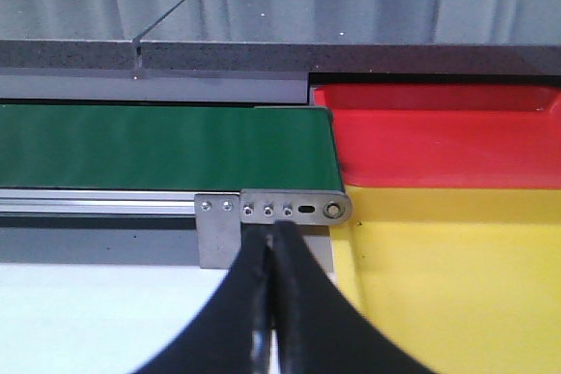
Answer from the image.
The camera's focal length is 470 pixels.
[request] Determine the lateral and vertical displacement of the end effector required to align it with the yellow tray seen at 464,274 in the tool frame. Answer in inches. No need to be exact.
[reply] 6 in to the right, 6 in down
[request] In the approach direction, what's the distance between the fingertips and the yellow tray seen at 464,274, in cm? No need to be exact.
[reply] 20 cm
